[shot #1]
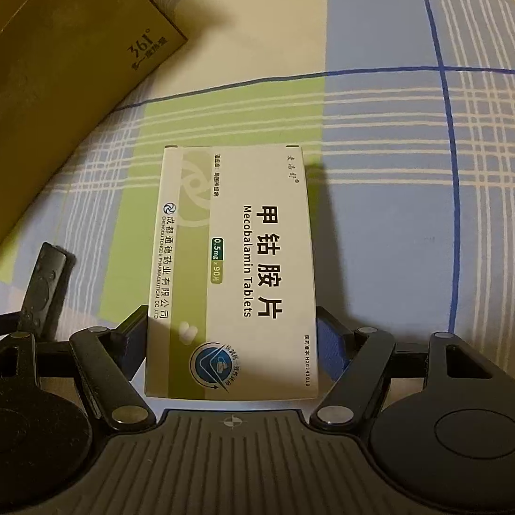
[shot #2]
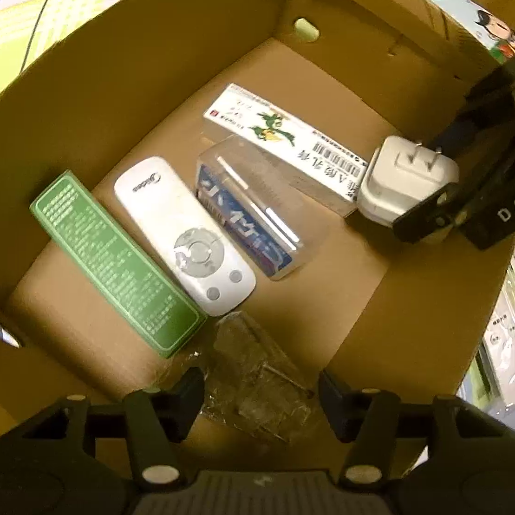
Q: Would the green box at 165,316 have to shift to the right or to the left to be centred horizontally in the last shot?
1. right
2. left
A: 1.
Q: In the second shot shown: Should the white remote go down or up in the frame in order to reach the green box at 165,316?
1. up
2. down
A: 2.
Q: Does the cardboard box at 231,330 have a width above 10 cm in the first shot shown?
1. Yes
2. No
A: 2.
